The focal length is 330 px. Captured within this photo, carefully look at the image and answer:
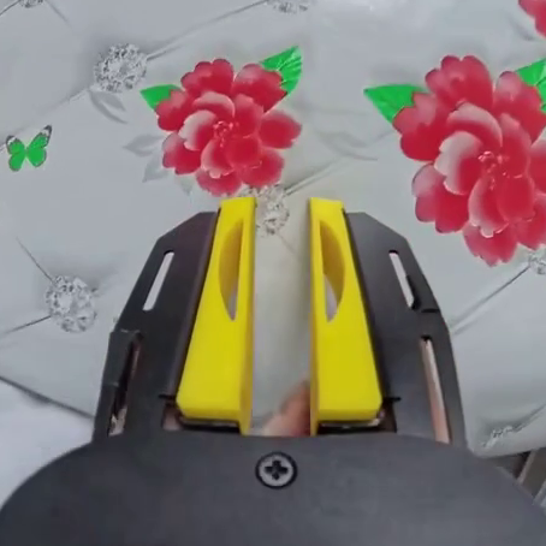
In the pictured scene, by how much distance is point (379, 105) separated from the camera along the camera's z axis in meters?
0.179

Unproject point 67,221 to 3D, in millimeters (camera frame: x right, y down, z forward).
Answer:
(-127, -27, 183)

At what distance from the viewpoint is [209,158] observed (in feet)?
0.597

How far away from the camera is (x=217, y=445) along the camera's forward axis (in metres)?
0.053

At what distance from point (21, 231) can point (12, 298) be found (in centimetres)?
4.7

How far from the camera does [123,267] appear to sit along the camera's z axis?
18.7 centimetres

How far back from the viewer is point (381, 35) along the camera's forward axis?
0.565 feet

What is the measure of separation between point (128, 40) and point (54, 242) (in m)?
0.140

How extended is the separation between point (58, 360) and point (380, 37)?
29.8 centimetres

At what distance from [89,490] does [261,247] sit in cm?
15.2

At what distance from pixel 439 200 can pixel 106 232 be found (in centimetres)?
20.3

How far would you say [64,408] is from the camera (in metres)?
0.200

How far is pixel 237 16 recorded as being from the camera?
0.553 ft

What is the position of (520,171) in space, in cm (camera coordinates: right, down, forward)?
(17.0, -6.1, 18.6)

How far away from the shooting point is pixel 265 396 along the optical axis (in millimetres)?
199

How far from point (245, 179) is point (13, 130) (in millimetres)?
169

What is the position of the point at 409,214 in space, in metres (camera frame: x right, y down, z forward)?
(0.082, -0.032, 0.188)

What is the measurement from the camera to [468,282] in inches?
7.61
